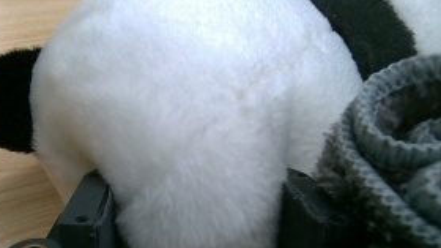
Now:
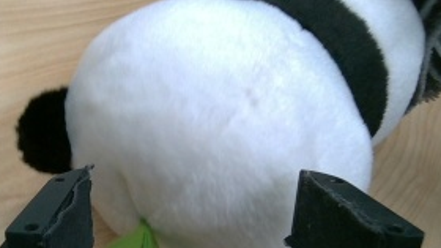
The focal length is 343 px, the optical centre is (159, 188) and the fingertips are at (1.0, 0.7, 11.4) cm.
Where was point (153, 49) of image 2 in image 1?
[135, 17]
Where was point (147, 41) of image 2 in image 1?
[131, 5]
